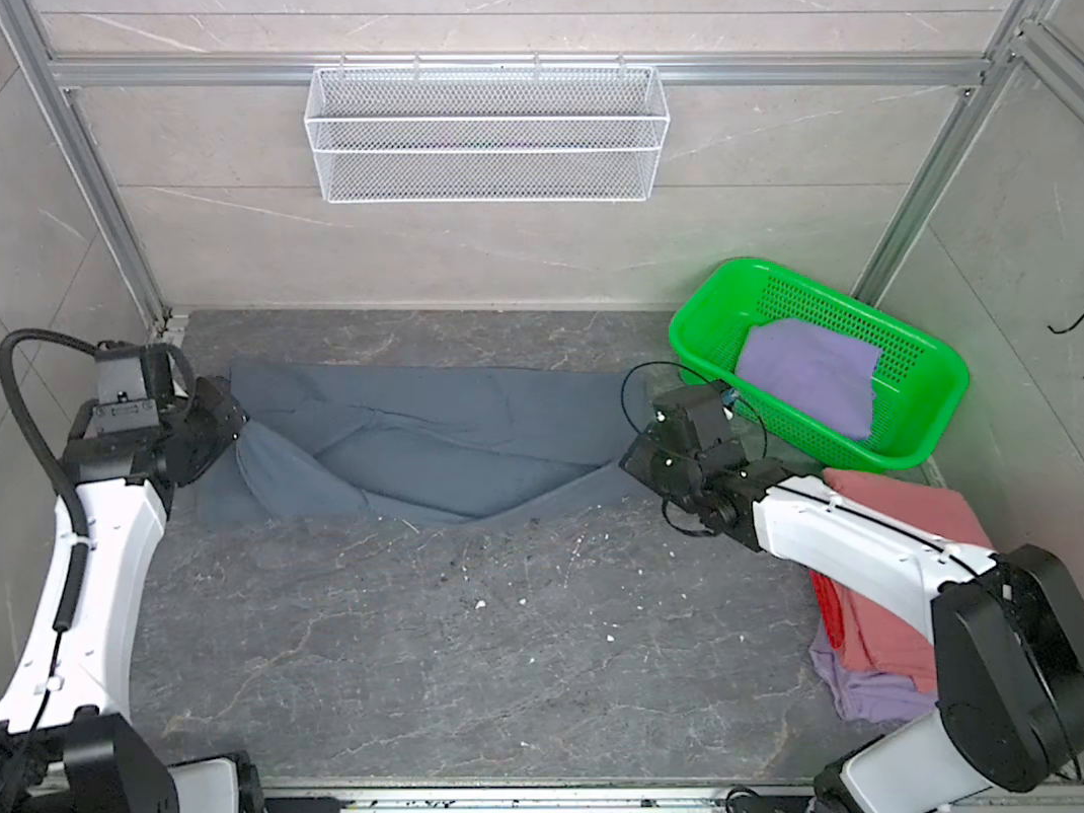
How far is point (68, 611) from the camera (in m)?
0.46
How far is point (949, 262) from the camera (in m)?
1.06
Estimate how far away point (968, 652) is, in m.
0.45
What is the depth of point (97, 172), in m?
1.03
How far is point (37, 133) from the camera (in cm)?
95.7
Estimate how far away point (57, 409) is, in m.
1.00
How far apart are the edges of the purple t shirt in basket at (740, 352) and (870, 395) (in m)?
0.19
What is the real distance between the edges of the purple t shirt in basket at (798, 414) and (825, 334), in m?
0.15
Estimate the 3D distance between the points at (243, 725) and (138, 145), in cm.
76.9
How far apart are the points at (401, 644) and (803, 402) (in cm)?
65.9
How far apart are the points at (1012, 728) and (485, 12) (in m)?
0.84
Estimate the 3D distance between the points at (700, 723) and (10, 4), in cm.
113.3
